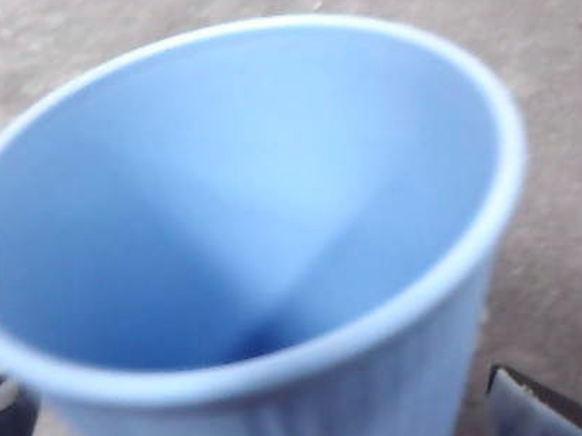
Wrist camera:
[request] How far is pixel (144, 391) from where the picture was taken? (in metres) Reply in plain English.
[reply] Approximately 0.066 m.
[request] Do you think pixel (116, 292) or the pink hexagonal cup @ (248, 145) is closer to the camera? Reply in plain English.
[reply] There isn't a pink hexagonal cup in this view.
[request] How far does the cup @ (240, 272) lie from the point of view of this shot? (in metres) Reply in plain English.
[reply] That's 0.151 m.
